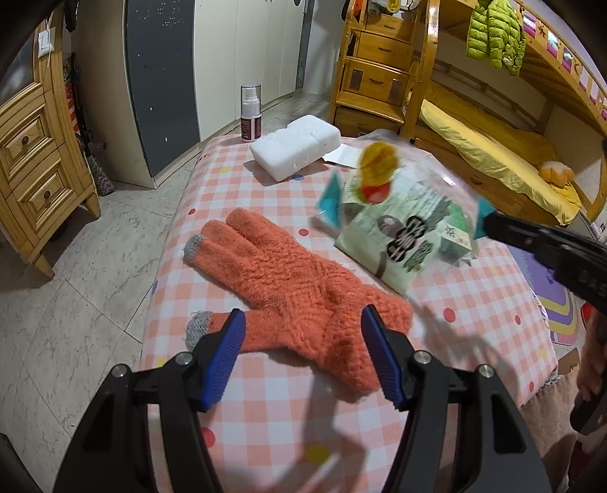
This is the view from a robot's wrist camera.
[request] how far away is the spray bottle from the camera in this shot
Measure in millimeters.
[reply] 306
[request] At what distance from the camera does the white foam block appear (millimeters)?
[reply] 256
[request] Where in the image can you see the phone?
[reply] not in the image
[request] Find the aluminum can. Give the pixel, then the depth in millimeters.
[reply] not in the image
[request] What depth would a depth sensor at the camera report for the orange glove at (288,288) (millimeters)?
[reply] 169
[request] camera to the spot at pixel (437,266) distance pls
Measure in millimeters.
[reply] 211
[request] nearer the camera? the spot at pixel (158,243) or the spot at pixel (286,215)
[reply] spot at pixel (286,215)
